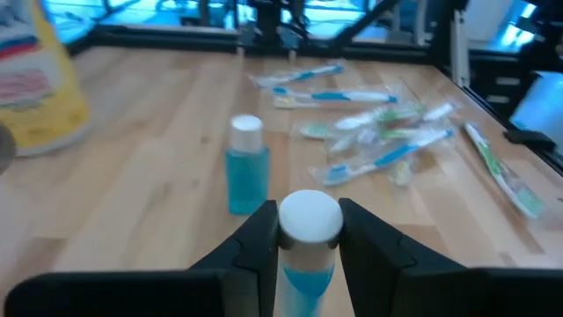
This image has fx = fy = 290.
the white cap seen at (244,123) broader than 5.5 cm No.
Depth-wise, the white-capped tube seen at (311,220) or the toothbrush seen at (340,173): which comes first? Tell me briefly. It's the white-capped tube.
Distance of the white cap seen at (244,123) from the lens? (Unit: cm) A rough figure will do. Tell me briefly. It's about 21 cm away.
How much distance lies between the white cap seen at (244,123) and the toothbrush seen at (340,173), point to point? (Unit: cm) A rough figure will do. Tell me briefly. Looks like 13 cm.
